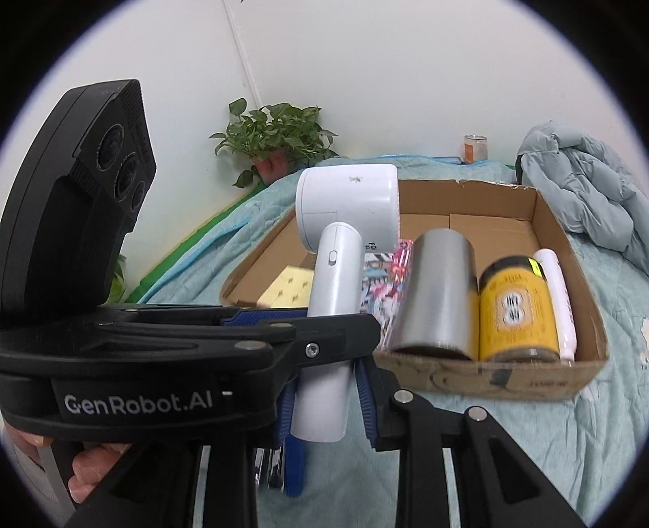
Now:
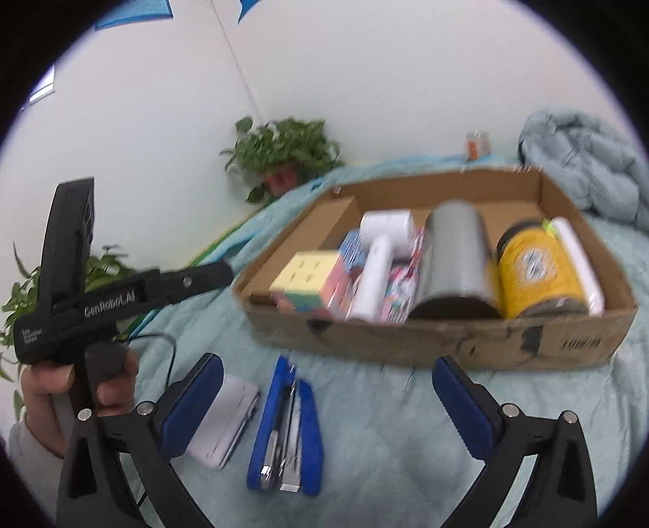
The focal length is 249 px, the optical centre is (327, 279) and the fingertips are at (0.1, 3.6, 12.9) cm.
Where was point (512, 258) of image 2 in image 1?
[494, 295]
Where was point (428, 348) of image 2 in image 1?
[404, 374]
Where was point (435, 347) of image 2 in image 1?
[411, 373]
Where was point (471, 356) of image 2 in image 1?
[443, 384]
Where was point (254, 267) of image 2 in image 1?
[242, 269]
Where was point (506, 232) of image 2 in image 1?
[492, 265]
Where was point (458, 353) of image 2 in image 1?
[432, 381]
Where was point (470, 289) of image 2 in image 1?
[446, 341]
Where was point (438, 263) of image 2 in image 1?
[419, 303]
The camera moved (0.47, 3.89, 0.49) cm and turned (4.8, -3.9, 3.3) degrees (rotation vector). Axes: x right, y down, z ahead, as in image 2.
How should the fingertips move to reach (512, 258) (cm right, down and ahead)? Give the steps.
Match in image 1: (494, 295)
Lens distortion: too large to triangulate
Depth by eye ≈ 17.1 cm
Right of the camera ≈ 15.9 cm
Down from the camera ≈ -1.8 cm
From the fingertips = (right, down, depth) − fingertips = (15.9, -1.8, 17.1) − (0.1, 3.6, 12.9) = (15.8, -5.4, 4.2) cm
Is that point where the fingertips would close? no
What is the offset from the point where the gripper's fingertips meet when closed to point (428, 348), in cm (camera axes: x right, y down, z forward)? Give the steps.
Match in image 1: (404, 374)
Lens distortion: small
With the camera's turn undone = (404, 374) rotated by (-4.8, 3.9, -3.3) degrees = (433, 396)
Shift in y = 396 − 348 = 48 px
Pixels from centre = 396 − 279 = 117 px
Depth = (focal length × move down − pixels from centre × move ahead) ÷ shift = (249 × 3.89 − 117 × 0.49) ÷ 48 = (968.61 − 57.33) ÷ 48 = 911.28 ÷ 48 = 19.0 cm
Right of the camera ≈ 8.3 cm
Down from the camera ≈ 5.8 cm
From the fingertips = (right, down, depth) − fingertips = (8.3, 5.8, 19.0) − (0.1, 3.6, 12.9) = (8.2, 2.2, 6.1) cm
Is that point where the fingertips would close? no
